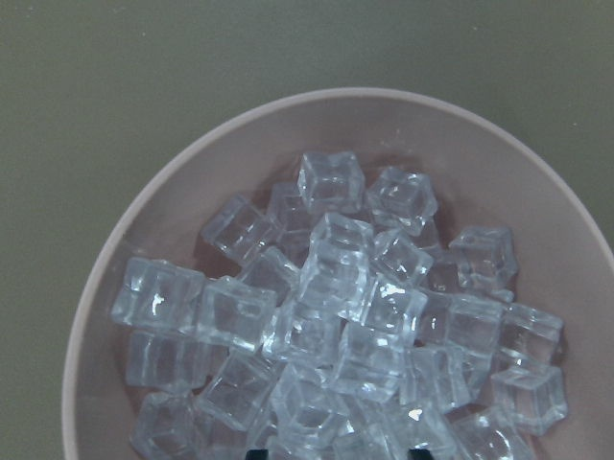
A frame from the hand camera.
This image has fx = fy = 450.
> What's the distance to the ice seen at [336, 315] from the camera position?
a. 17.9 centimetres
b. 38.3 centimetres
a
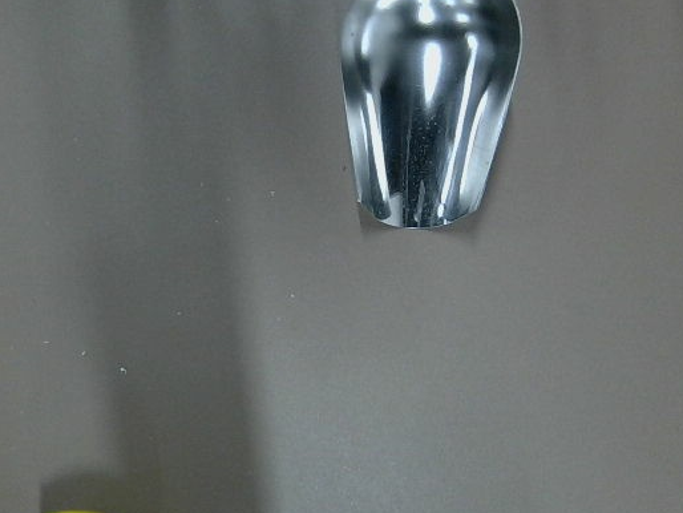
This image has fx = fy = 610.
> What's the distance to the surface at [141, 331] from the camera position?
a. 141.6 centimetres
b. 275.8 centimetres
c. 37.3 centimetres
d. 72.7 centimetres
c
